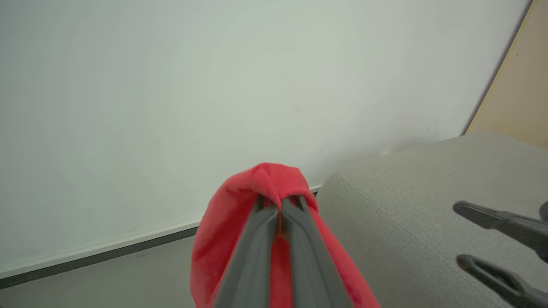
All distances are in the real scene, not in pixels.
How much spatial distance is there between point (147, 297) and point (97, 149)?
1.389ft

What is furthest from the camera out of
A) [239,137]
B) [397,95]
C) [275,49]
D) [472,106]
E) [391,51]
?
[472,106]

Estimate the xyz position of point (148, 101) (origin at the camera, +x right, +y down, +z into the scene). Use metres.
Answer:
(-0.301, -0.149, 0.494)

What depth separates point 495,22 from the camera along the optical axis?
0.99 meters

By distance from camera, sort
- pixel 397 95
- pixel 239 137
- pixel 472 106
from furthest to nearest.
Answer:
pixel 472 106 → pixel 397 95 → pixel 239 137

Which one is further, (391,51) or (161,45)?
(391,51)

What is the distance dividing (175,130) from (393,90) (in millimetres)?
860

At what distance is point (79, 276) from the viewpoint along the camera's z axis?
23.08 inches

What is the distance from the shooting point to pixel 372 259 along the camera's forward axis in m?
0.47

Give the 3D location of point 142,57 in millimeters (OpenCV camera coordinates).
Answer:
(-291, -232, 449)

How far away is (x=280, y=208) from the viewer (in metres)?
0.08

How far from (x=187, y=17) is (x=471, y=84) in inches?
60.55

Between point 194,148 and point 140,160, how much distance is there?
0.463 ft

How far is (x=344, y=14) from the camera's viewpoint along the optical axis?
0.61 m

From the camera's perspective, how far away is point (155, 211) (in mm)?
644

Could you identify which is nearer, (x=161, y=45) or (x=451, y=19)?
(x=161, y=45)

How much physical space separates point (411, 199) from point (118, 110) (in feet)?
2.33

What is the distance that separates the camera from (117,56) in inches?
16.85

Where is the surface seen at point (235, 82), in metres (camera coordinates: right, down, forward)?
(-0.106, -0.220, 0.569)

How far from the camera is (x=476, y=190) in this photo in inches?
19.51

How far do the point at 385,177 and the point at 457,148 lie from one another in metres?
0.40

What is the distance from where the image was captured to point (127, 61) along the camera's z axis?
0.44m

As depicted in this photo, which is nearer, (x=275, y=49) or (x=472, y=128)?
(x=275, y=49)
